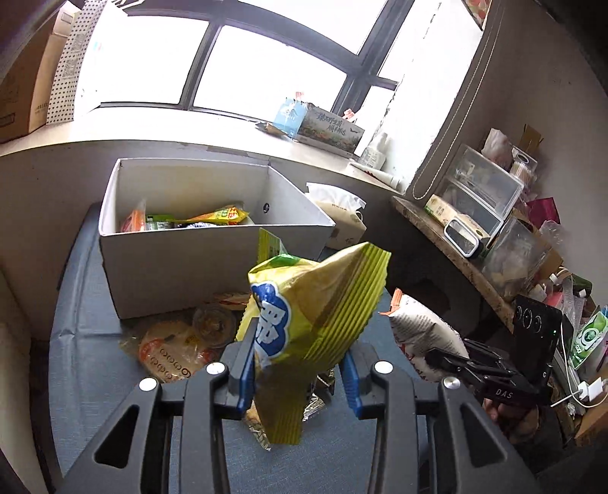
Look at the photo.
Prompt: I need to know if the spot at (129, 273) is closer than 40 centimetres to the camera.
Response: yes

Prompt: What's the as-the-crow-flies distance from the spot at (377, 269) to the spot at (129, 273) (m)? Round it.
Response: ~0.22 metres

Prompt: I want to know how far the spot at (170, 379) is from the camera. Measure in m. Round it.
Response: ~0.18 metres

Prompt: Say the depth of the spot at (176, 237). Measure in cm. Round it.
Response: ~19 centimetres

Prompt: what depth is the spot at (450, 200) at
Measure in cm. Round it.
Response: ~80 centimetres

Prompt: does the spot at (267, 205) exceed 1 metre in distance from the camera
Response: no

